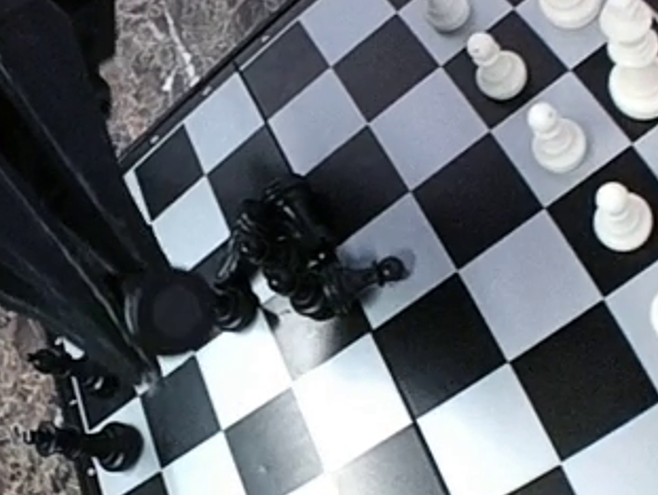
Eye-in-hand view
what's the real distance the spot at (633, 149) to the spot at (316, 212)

10.6 cm

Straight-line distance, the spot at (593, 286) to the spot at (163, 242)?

16.6 cm

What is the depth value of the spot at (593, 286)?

18.9 cm

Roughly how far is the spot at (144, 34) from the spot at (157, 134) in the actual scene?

8.4 cm

